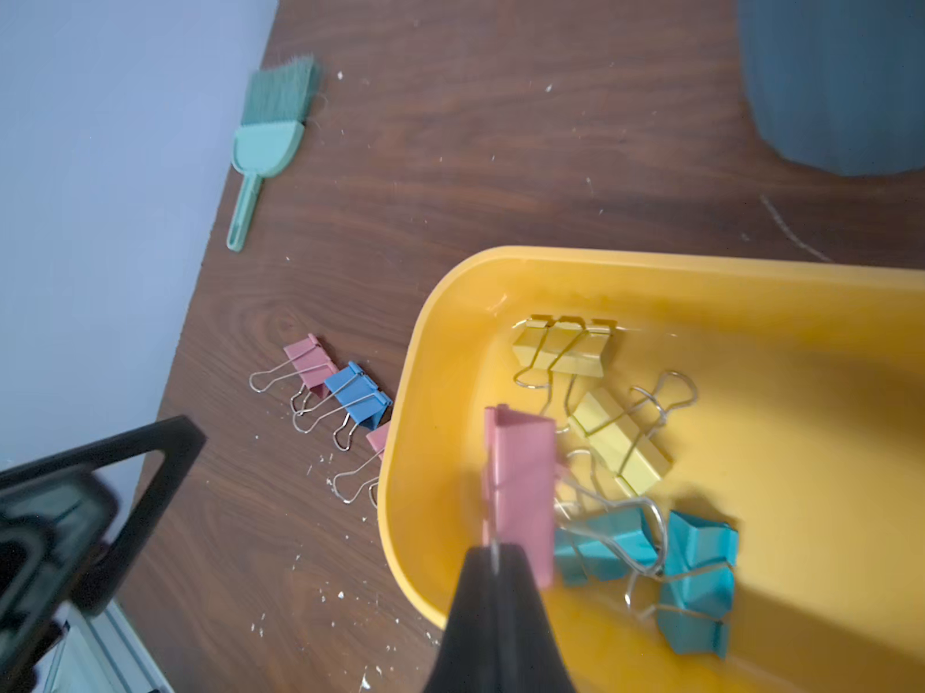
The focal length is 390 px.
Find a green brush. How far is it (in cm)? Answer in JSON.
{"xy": [281, 90], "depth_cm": 45.3}
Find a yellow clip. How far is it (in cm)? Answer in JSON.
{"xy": [600, 422], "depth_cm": 20.3}
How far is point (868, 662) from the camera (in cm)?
15.2
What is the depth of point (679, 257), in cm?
15.4
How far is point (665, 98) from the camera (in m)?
0.24
